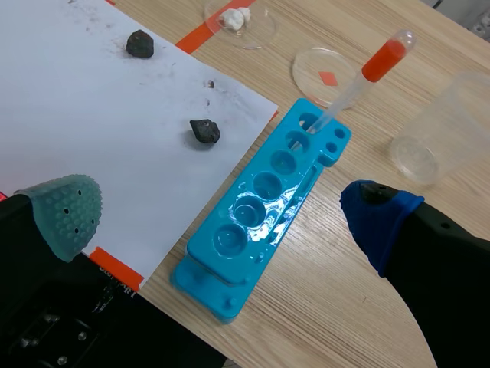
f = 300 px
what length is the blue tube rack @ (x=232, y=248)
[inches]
About 6.6 in.

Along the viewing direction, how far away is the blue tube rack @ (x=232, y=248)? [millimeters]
About 173 mm.

